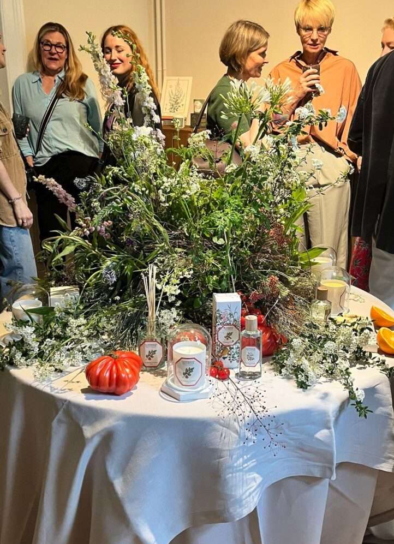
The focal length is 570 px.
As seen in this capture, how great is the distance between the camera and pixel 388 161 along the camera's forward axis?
2.28 meters

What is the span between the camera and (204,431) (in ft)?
3.92

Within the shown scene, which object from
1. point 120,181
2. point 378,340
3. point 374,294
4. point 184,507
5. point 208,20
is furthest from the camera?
point 208,20

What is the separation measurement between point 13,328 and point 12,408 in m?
0.22

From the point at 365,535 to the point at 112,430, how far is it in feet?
3.21

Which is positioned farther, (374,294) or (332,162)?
(332,162)

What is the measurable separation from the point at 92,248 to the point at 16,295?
30cm

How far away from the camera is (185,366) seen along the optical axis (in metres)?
1.25

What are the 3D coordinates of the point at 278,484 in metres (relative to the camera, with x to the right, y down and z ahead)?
(0.19, 0.49, 1.29)

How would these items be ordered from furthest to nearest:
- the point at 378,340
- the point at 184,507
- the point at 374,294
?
1. the point at 374,294
2. the point at 378,340
3. the point at 184,507

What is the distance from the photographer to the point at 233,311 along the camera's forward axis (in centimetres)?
137

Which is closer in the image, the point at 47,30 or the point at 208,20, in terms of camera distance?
the point at 47,30

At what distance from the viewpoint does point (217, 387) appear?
51.3 inches

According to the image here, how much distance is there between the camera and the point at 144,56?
10.3 feet

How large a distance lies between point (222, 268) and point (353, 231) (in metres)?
1.29

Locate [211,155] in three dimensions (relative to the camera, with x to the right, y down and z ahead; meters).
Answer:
(0.04, -0.34, 1.68)

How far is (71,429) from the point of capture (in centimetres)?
124

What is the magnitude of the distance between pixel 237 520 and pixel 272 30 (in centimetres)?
381

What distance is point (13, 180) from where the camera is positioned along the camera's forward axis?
2.63 meters

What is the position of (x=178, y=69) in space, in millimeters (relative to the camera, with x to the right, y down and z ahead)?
(-158, -1698, 4783)

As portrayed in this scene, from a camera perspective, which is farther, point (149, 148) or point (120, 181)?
point (120, 181)

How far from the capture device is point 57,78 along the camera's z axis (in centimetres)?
354

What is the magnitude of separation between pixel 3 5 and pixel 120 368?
289 cm
